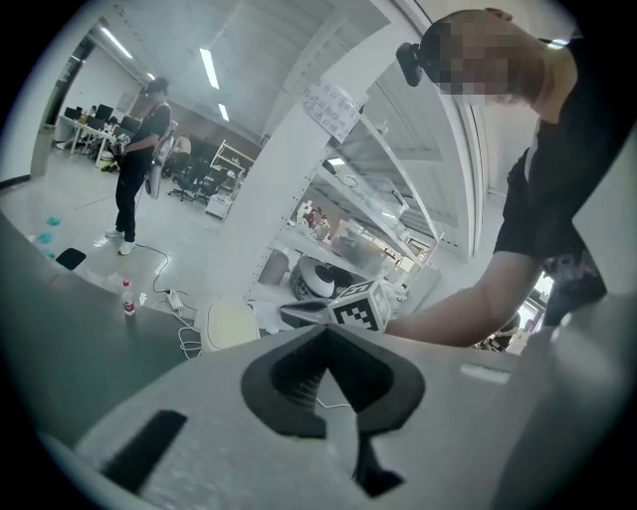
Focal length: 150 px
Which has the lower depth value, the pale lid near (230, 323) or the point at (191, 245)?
pale lid near (230, 323)
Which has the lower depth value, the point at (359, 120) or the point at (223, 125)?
point at (359, 120)
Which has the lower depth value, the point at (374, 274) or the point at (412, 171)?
point at (374, 274)
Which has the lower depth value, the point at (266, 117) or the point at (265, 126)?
point at (266, 117)
